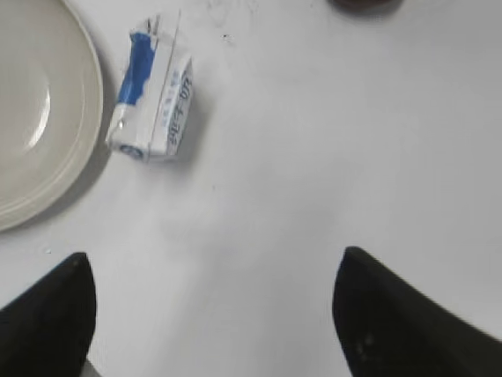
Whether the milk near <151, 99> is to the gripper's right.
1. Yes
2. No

2

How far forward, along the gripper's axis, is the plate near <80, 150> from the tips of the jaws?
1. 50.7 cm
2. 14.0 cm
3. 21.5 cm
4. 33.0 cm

3

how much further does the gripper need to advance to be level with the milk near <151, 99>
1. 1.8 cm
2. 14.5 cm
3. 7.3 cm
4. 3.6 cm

2

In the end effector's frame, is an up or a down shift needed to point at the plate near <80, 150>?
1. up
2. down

2

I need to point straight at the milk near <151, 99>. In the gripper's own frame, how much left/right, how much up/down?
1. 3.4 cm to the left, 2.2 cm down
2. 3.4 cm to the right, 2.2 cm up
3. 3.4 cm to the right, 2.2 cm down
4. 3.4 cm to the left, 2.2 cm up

4

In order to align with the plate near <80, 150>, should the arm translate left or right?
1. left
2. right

1

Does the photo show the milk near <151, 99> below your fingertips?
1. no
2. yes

1

